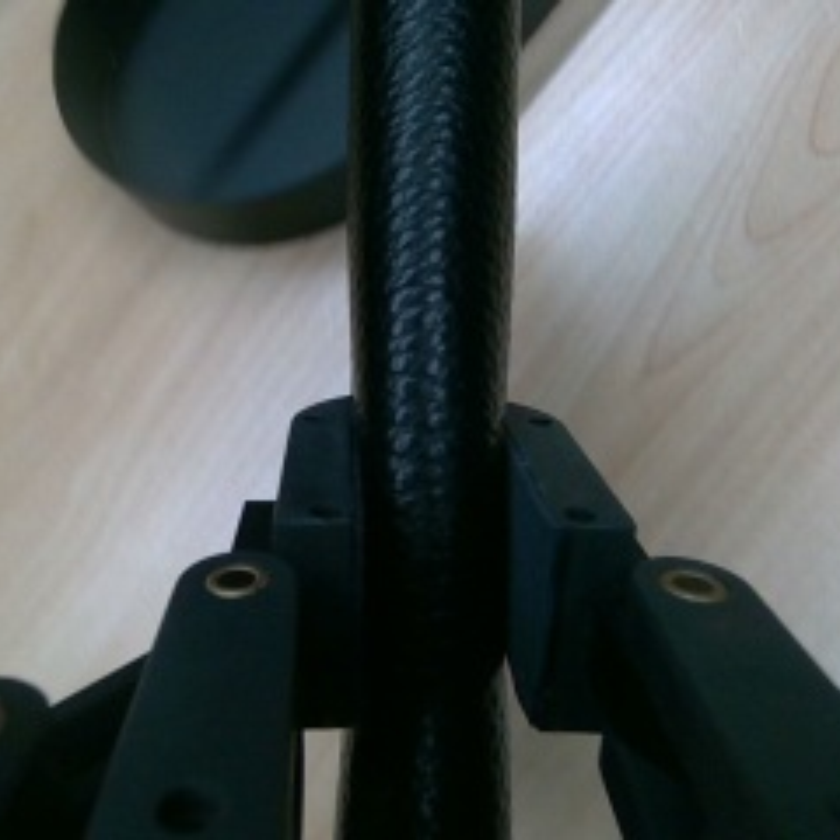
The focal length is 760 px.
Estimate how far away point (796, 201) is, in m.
0.206
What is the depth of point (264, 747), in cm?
5.3
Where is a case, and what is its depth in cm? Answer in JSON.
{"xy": [432, 211], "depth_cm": 9.2}
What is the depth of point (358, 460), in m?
0.096
